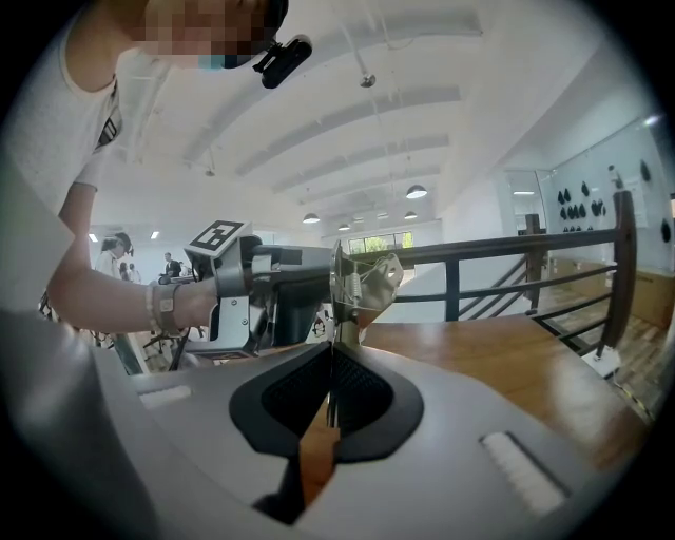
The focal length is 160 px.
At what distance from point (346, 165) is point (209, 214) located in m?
3.926

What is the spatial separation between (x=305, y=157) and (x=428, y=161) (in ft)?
10.957

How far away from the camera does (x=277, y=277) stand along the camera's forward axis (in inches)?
5.94

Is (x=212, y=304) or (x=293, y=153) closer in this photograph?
(x=212, y=304)

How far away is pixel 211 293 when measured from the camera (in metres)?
0.139

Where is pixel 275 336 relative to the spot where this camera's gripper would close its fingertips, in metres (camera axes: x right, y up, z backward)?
(-0.058, -0.025, -0.057)

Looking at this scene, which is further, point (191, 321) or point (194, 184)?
point (194, 184)

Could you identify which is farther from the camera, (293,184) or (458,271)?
(293,184)

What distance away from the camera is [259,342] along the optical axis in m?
0.147

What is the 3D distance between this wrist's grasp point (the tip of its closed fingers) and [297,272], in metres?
0.071

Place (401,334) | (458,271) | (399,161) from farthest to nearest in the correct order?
1. (399,161)
2. (458,271)
3. (401,334)

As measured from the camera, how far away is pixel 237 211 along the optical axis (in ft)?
13.755

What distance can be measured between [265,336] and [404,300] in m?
0.690

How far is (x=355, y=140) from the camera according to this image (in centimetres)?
307.6

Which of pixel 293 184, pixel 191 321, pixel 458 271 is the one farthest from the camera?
pixel 293 184

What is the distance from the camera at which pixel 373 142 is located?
3136 millimetres

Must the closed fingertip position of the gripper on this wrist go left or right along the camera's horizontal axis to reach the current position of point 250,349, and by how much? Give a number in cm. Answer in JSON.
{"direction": "left", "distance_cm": 6.8}

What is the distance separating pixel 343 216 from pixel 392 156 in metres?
3.152

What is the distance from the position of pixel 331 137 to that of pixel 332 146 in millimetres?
274

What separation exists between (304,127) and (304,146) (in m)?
0.566

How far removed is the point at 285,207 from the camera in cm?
566.8

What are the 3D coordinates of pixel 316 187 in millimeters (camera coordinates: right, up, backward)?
(-584, 2623, -4945)

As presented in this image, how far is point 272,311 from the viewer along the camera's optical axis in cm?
16.6

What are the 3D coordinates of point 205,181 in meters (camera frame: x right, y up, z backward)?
(-3.324, 2.175, -3.146)

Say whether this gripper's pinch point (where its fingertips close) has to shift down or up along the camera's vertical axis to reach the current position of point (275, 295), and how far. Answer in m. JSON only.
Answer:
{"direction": "up", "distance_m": 0.021}

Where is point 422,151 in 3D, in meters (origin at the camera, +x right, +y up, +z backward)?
(2.219, 2.916, -3.222)

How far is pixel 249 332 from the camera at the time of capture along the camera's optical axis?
0.397 feet
